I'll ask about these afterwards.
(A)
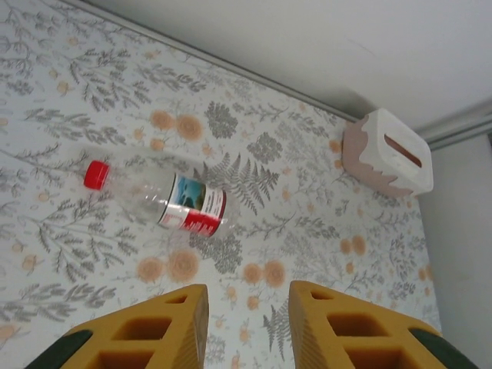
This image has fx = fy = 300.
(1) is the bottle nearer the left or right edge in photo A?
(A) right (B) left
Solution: B
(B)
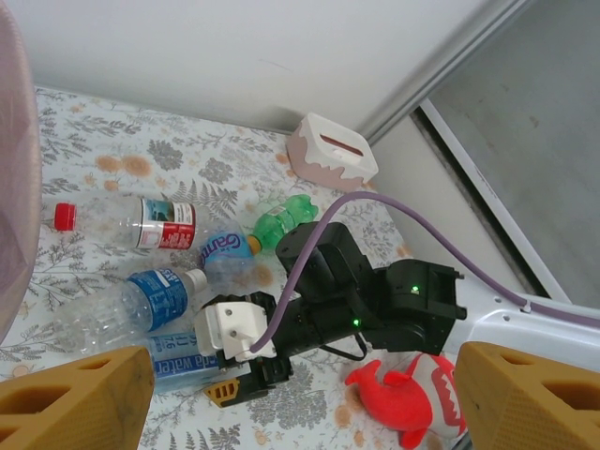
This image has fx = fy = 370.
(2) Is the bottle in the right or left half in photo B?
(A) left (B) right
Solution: A
